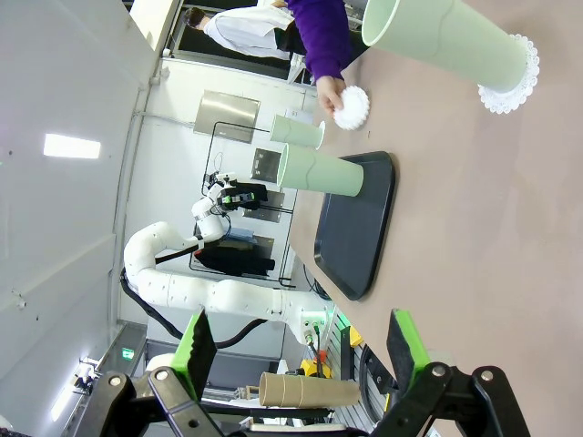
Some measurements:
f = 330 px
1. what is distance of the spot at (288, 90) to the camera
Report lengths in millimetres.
I'd say 4292 millimetres.
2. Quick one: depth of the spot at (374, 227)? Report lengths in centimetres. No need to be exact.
Somewhere near 54 centimetres.
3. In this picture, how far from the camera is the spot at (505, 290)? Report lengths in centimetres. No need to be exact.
Approximately 26 centimetres.
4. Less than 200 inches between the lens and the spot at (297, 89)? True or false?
true
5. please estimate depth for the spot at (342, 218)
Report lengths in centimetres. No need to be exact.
Around 71 centimetres.
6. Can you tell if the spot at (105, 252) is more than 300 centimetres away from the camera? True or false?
true
